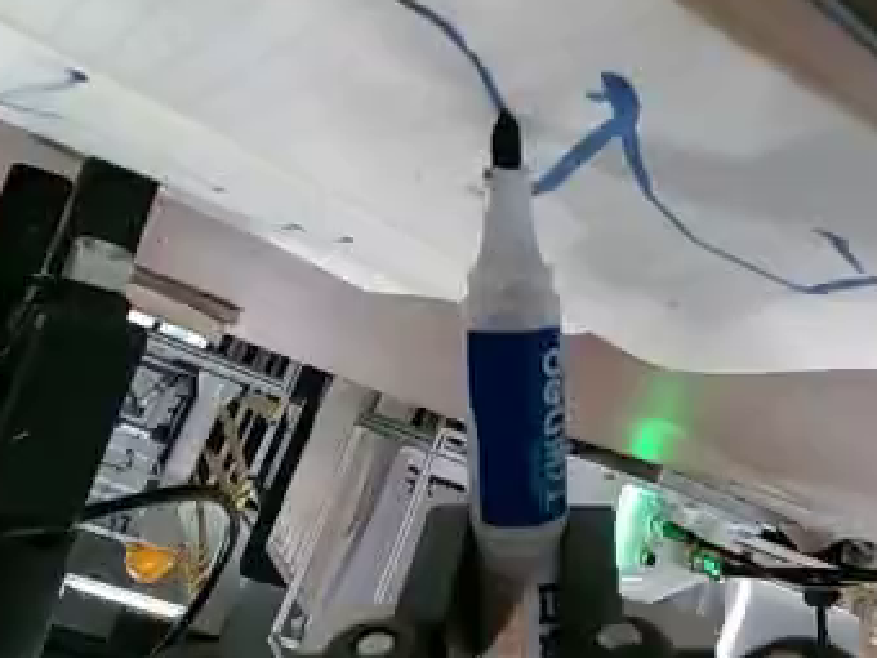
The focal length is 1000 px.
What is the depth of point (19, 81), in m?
0.20
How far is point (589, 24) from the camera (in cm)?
11.1
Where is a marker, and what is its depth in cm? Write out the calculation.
Position in the image: (514, 326)
Edges: (508, 112), (522, 578)
Size in the image = sqrt((522 - 508)^2 + (578 - 112)^2) = 466 px
Real size: about 6.4 cm
Distance = focal length * real size / size in the image = 1000 * 6.4 / 466 = 13.7 cm
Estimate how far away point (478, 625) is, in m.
0.14
